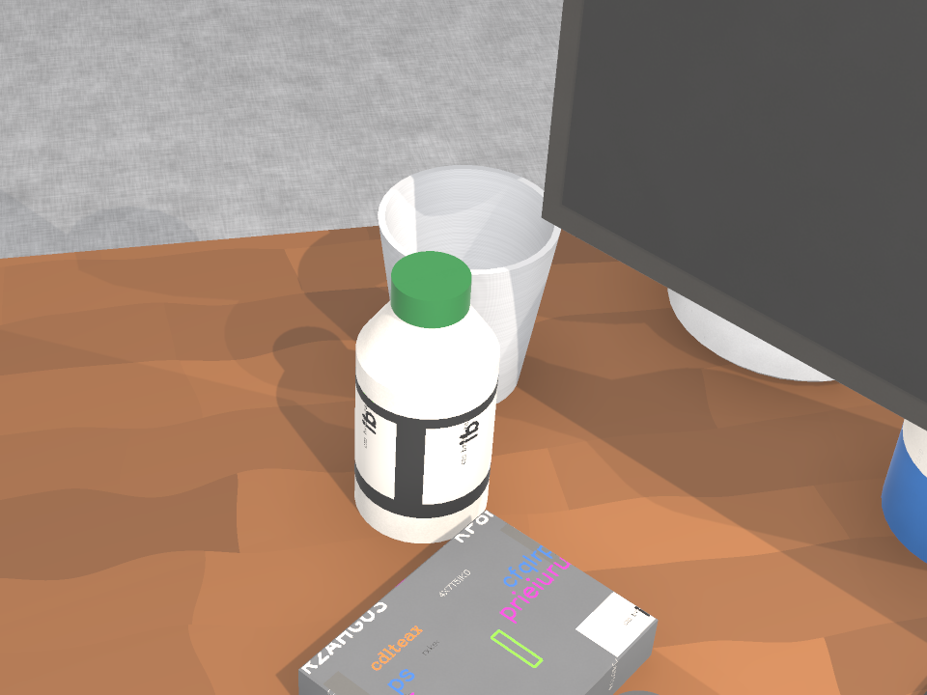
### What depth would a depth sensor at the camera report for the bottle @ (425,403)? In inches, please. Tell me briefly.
The camera is separated from the bottle @ (425,403) by 23.7 inches.

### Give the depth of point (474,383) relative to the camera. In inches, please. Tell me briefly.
The z-distance from the camera to point (474,383) is 23.8 inches.

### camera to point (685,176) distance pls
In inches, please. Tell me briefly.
Point (685,176) has a depth from the camera of 21.3 inches.

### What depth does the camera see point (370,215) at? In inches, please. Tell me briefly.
The z-distance from the camera to point (370,215) is 81.5 inches.

